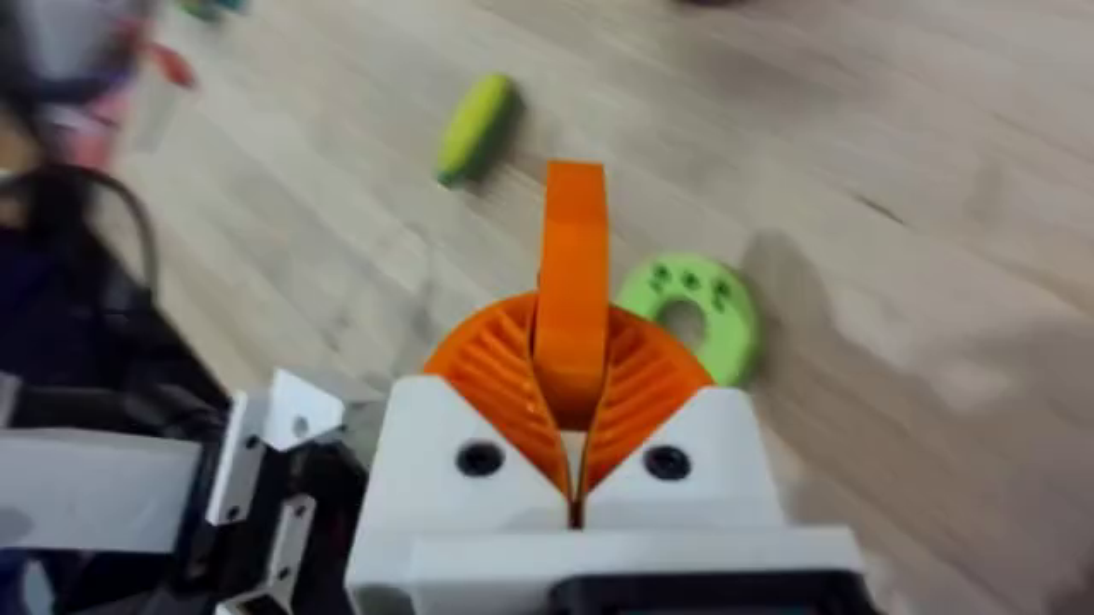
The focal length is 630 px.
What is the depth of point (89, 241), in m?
0.834
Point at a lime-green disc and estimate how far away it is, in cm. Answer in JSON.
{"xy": [694, 308], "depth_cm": 39.3}
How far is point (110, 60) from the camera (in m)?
0.898
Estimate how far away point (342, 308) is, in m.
0.566
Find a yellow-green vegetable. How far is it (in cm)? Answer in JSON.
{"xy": [474, 125], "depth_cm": 46.1}
